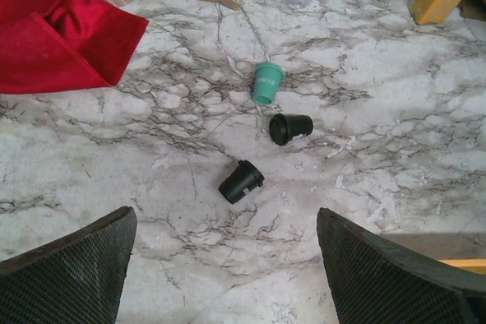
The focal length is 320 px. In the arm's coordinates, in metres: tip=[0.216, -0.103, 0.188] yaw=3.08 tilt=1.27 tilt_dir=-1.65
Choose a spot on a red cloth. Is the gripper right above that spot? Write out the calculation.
Red cloth: at (41, 34)
Spot straight below the gripper: (211, 263)
Error right in the image ≈ -0.192 m
Error up in the image ≈ 0.238 m
Image right, in the arm's axes = (cos(yaw), sin(yaw)) = (cos(3.08), sin(3.08)) = (-0.998, 0.062)
Image up, in the arm's axes = (-sin(yaw), cos(yaw)) = (-0.062, -0.998)
Move = error right × image right + error up × image up = -0.192 × (-0.998, 0.062) + 0.238 × (-0.062, -0.998) = (0.177, -0.249) m
Target = tip + move = (0.216, -0.103) + (0.177, -0.249) = (0.393, -0.352) m
Length of the move = √(0.177² + (-0.249)²) = 0.305 m
Lined up (within 0.02 m)? 0.305 ≥ 0.02, so no
